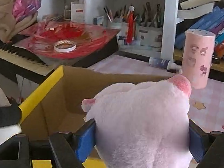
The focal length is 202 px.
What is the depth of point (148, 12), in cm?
90.2
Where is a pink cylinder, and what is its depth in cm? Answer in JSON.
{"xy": [197, 59], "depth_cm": 54.4}
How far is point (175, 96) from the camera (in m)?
0.121
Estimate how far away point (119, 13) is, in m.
0.991
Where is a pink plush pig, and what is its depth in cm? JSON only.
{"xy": [144, 125], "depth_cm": 11.2}
